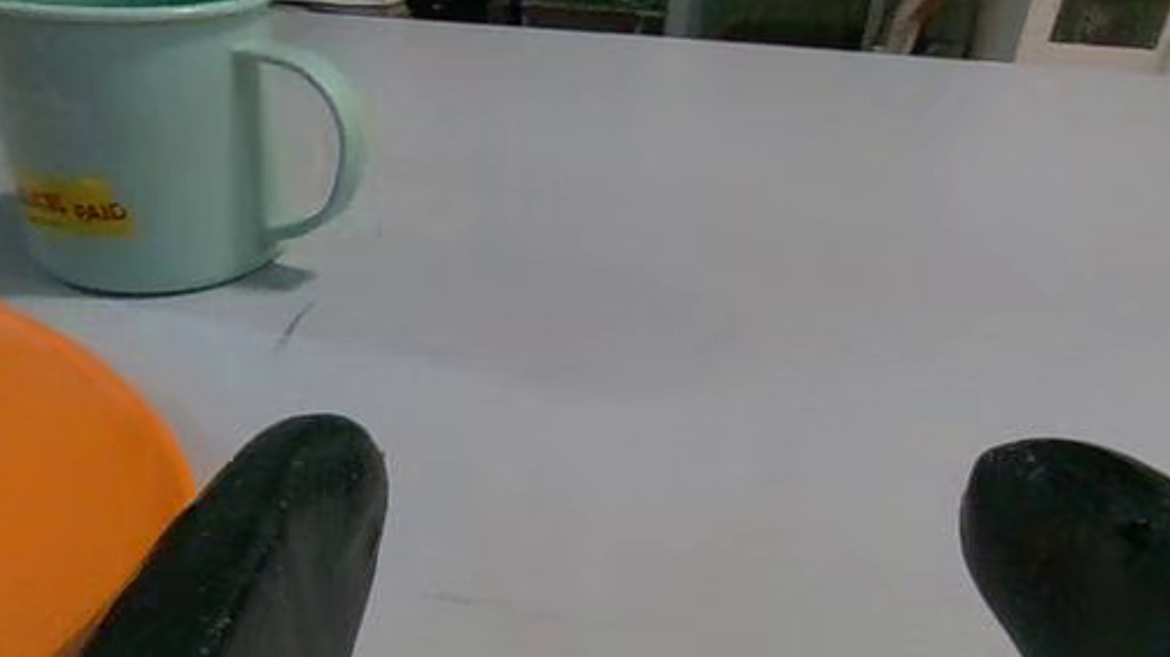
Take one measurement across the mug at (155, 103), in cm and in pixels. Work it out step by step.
True size ≈ 8.6 cm
Edge pixels: (8, 155), (305, 51)
Size in the image = √((305 - 8)² + (155 - 51)²) = 315 px
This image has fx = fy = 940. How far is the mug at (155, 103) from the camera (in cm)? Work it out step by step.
Distance from the camera = focal length × true size / size in the image = 940 × 8.6 / 315 = 25.7 cm
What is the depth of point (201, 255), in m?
0.273
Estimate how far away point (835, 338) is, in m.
0.281
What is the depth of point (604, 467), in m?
0.220
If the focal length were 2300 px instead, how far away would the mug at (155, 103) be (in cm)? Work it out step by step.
Distance from the camera = focal length × true size / size in the image = 2300 × 8.6 / 315 = 62.8 cm
